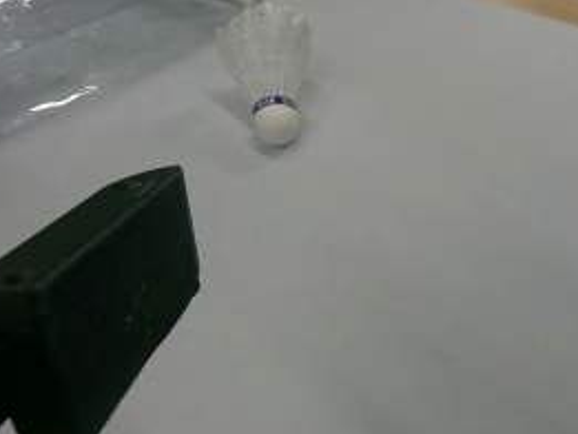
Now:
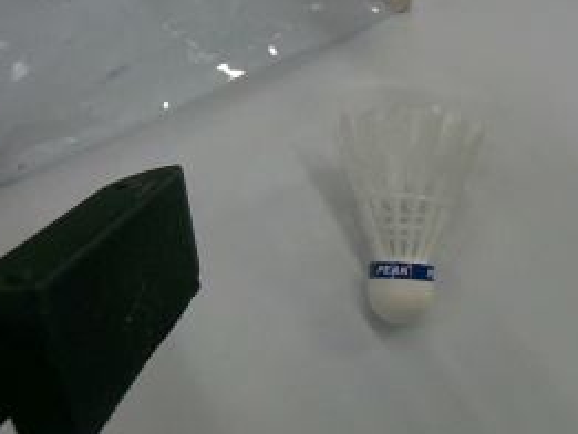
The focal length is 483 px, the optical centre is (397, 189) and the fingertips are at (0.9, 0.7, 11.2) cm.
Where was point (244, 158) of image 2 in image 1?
[163, 99]
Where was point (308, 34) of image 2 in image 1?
[195, 35]
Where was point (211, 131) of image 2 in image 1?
[136, 92]
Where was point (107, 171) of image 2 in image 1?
[66, 127]
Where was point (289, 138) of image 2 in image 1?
[192, 84]
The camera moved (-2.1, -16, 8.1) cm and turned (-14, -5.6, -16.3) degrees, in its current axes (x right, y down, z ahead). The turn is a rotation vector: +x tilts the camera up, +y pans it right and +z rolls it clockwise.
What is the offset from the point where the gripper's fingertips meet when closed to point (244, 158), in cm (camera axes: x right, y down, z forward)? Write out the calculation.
Match in image 1: (163, 99)
Lens distortion: small
Corrected for the turn = (163, 99) rotated by (14, 5.6, 16.3) degrees = (253, -85)
Parallax in y = -85 - 158 = -243 px
Pixels from centre = -85 - 189 = -274 px
Depth = (focal length × move down - pixels from centre × move ahead) / parallax = (483 × (-16) - (-274) × 8.1) / (-243) = (-7728 - (-2219.4)) / (-243) = -5508.6 / (-243) = 22.7 cm
Right of the camera = (x - centre x) × depth / focal length = (244 - 397) × 22.7 / 483 = -7.2 cm
Down from the camera = (y - centre y) × depth / focal length = (158 - 189) × 22.7 / 483 = -1.5 cm
Offset = (right, down, depth) - fingertips = (-7.2, -1.5, 22.7) - (0.9, 0.7, 11.2) = (-8.1, -2.2, 11.5) cm
Between the fingers? no
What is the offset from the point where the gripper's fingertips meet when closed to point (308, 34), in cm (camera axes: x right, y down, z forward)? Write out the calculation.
Match in image 1: (195, 35)
Lens distortion: small
Corrected for the turn = (195, 35) rotated by (14, 5.6, 16.3) degrees = (299, -152)
Parallax in y = -152 - 34 = -186 px
Pixels from centre = -152 - 189 = -341 px
Depth = (focal length × move down - pixels from centre × move ahead) / parallax = (483 × (-16) - (-341) × 8.1) / (-186) = (-7728 - (-2762.1)) / (-186) = -4965.9 / (-186) = 26.7 cm
Right of the camera = (x - centre x) × depth / focal length = (308 - 397) × 26.7 / 483 = -4.9 cm
Down from the camera = (y - centre y) × depth / focal length = (34 - 189) × 26.7 / 483 = -8.6 cm
Offset = (right, down, depth) - fingertips = (-4.9, -8.6, 26.7) - (0.9, 0.7, 11.2) = (-5.8, -9.3, 15.5) cm
Between the fingers? no
